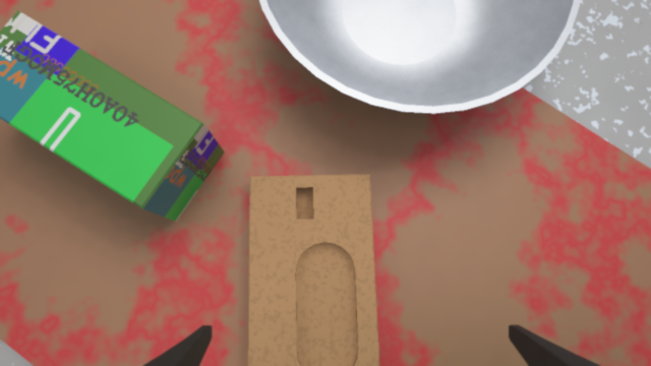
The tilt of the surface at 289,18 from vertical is 34°.
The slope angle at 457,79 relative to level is 43°.
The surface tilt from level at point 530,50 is 60°.
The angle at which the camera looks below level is 78°.
